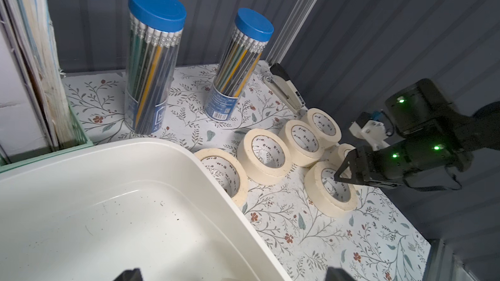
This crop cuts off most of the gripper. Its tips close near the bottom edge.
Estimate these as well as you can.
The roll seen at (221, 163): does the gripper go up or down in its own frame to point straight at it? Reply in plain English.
It's down.

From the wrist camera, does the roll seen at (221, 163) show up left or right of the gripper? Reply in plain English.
Going by the photo, left.

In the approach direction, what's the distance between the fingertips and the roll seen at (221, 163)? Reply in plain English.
The roll seen at (221, 163): 28.8 centimeters.

